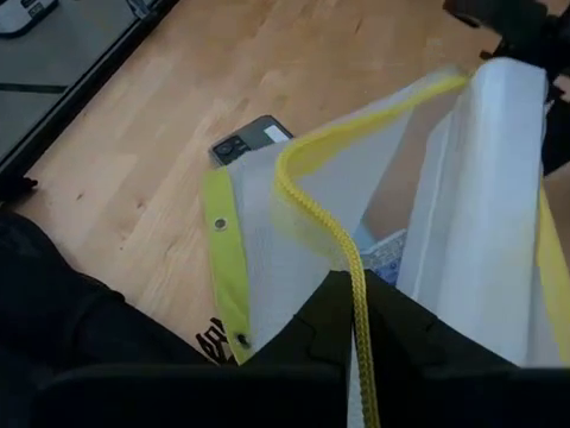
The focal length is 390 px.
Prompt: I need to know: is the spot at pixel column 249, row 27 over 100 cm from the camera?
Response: No

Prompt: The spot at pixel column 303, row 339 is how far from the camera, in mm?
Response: Roughly 65 mm

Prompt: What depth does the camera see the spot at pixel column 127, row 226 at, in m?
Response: Roughly 0.356 m

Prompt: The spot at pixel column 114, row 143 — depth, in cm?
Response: Roughly 43.4 cm

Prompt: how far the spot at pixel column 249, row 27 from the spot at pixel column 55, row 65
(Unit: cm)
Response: Roughly 272.2 cm

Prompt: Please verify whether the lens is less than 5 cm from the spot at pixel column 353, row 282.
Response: No

